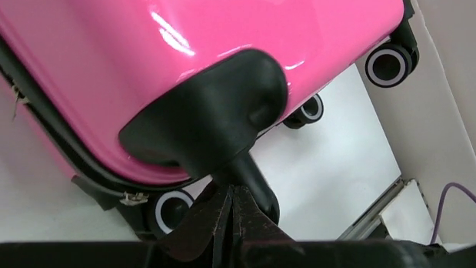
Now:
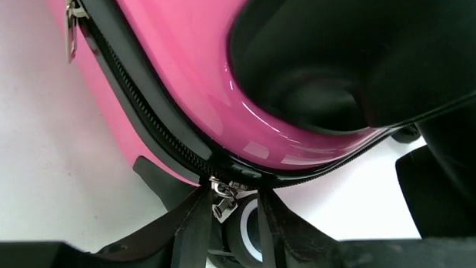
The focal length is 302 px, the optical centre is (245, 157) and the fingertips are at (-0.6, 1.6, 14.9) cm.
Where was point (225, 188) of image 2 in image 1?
[134, 196]
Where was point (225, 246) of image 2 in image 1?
[146, 228]
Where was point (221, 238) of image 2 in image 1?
[143, 223]
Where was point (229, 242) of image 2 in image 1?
[150, 226]
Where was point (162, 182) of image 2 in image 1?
[92, 189]
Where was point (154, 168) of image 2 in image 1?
[86, 182]
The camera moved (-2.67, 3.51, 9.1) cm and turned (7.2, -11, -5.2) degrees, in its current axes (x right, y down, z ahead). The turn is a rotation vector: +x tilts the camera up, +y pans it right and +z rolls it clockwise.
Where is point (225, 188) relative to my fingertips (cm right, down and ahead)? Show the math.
Match in image 1: (134, 196)
Lens distortion: small
With the camera's turn undone = (134, 196) rotated by (-7.2, 11, 5.2) degrees = (190, 225)
Parallax in y = 225 − 188 = 37 px
Pixels from centre = 225 − 157 = 68 px
Depth = (focal length × move down − pixels from centre × move ahead) ÷ parallax = (302 × 3.51 − 68 × 9.1) ÷ 37 = (1060.02 − 618.8) ÷ 37 = 441.22 ÷ 37 = 11.9 cm
Right of the camera = (x − centre x) × depth ÷ focal length = (225 − 245) × 11.9 ÷ 302 = -0.8 cm
Down from the camera = (y − centre y) × depth ÷ focal length = (188 − 157) × 11.9 ÷ 302 = 1.2 cm
From the fingertips = (right, down, depth) − fingertips = (-0.8, 1.2, 11.9) − (-0.6, 1.6, 14.9) = (-0.2, -0.4, -3.0) cm
Between the fingers? no
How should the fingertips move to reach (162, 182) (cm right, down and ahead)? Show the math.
Match in image 1: (92, 189)
Lens distortion: small
With the camera's turn undone = (92, 189) rotated by (-7.2, 11, 5.2) degrees = (153, 213)
Parallax in y = 213 − 182 = 31 px
Pixels from centre = 213 − 157 = 56 px
Depth = (focal length × move down − pixels from centre × move ahead) ÷ parallax = (302 × 3.51 − 56 × 9.1) ÷ 31 = (1060.02 − 509.6) ÷ 31 = 550.42 ÷ 31 = 17.8 cm
Right of the camera = (x − centre x) × depth ÷ focal length = (162 − 245) × 17.8 ÷ 302 = -4.9 cm
Down from the camera = (y − centre y) × depth ÷ focal length = (182 − 157) × 17.8 ÷ 302 = 1.5 cm
From the fingertips = (right, down, depth) − fingertips = (-4.9, 1.5, 17.8) − (-0.6, 1.6, 14.9) = (-4.3, -0.1, 2.9) cm
Between the fingers? no
